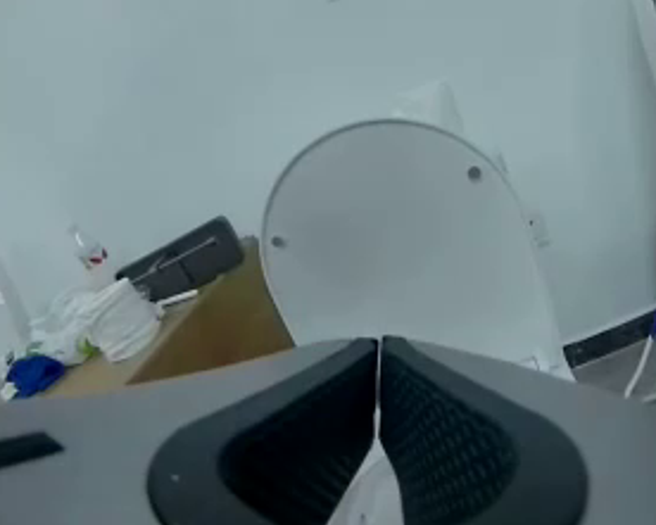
At which pixel can you see the lid, and how far away, in centimetres?
[402, 241], 45.7 cm
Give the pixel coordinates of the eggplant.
I don't see an eggplant.
